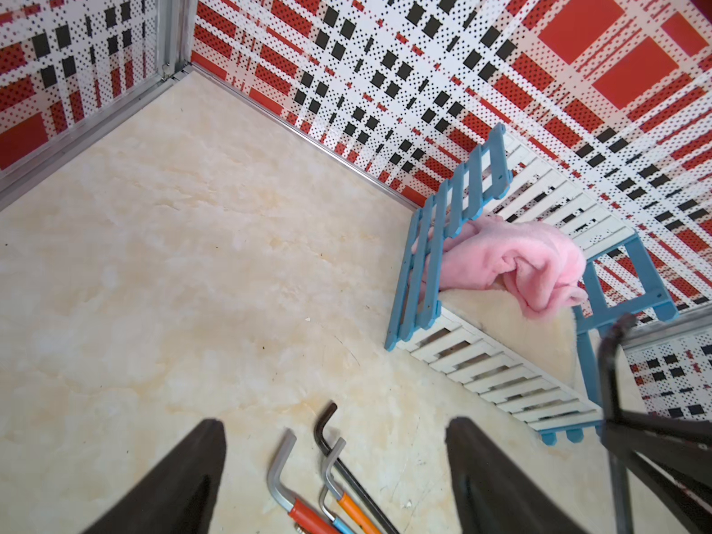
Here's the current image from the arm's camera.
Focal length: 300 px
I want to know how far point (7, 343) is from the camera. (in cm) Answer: 22.7
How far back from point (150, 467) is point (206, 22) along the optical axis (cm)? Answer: 25.1
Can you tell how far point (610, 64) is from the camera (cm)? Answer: 46.5
